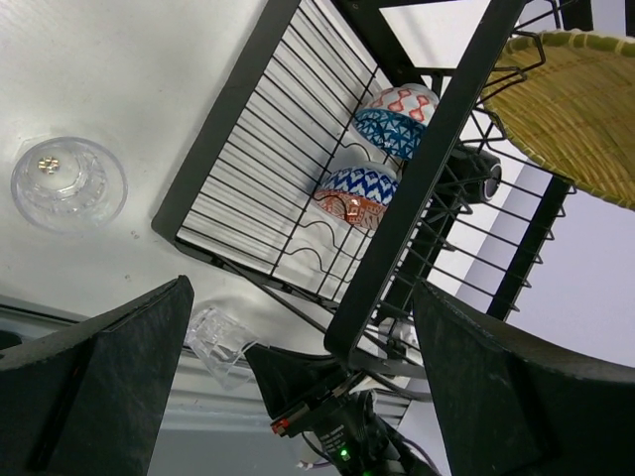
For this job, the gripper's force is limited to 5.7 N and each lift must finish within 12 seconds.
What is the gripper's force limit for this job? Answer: The gripper's force is limited to 5.7 N.
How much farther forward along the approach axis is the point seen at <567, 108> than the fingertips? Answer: 16 cm
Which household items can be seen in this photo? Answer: Dish rack, patterned bowls, clear cups, woven basket, black cup
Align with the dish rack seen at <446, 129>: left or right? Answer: Right
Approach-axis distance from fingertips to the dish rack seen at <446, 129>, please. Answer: 9 cm
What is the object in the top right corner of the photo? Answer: A round woven basket or tray
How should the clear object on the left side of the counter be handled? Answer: Grip it gently and keep it upright, since it may be fragile.
